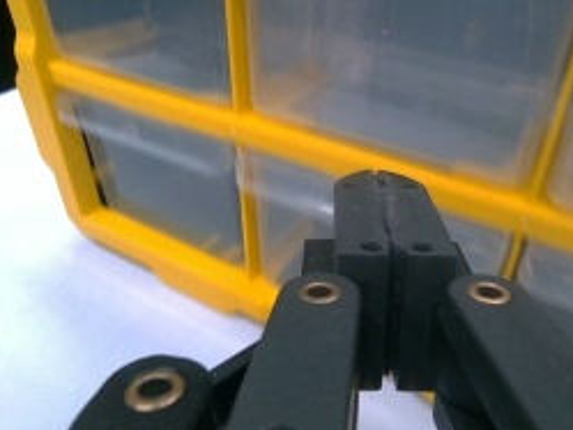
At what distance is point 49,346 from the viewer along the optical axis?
10.74 inches

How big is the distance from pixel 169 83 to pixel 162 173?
5.5 cm

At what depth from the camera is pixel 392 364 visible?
0.294 feet

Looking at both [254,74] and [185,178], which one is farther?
[185,178]

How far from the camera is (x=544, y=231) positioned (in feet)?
0.520

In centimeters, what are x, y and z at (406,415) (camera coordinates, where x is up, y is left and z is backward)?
(-9.4, -5.6, -23.2)

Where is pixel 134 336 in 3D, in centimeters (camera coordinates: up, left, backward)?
(-6.5, 8.0, -27.6)

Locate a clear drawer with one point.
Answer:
(309,221)

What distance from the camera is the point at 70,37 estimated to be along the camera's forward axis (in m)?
0.257

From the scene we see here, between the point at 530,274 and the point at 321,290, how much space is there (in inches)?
4.69

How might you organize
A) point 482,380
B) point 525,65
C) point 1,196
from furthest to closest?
point 1,196, point 525,65, point 482,380

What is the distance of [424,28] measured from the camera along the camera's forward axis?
0.502ft

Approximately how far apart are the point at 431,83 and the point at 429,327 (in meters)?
0.102

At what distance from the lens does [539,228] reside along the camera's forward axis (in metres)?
0.159

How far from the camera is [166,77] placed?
23.2cm

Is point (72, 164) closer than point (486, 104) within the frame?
No

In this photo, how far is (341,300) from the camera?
7.3 cm

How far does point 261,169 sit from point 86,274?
155 millimetres
